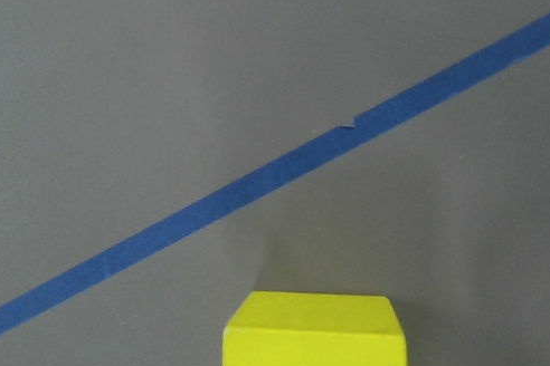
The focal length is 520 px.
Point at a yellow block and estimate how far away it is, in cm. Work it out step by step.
Position in the image: (297, 349)
Edges: (224, 348), (405, 348)
Size in pixels = 405 - 224 = 181 px
Real size ~ 4.8 cm
Depth = focal length * real size / size in pixels = 520 * 4.8 / 181 = 13.8 cm
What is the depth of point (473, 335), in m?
0.178
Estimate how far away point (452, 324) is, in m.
0.180
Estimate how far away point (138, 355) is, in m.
0.197
